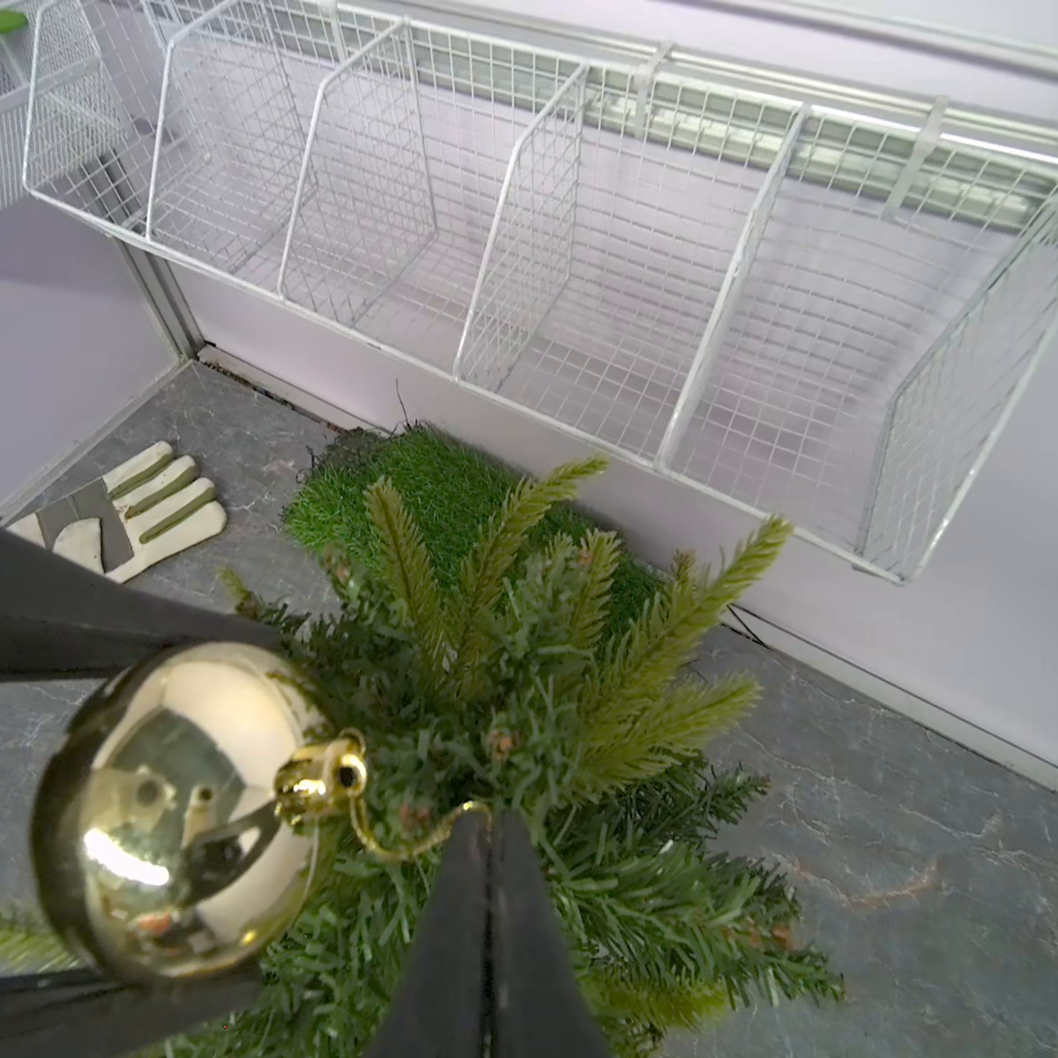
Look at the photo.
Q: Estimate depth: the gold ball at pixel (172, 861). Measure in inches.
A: 3.7 inches.
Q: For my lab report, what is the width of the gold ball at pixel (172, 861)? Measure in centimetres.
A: 3.8 centimetres.
